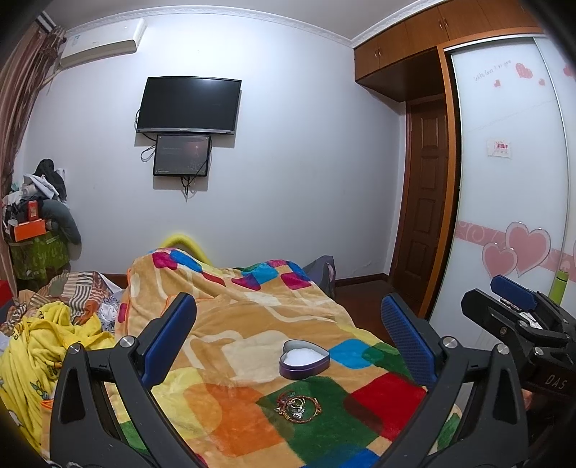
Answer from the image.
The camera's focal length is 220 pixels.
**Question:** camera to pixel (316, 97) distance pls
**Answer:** approx. 1.63 m

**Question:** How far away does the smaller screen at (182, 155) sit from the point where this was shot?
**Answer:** approx. 1.31 m

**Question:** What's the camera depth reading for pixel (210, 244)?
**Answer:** approx. 1.59 m

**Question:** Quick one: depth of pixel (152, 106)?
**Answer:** approx. 1.14 m

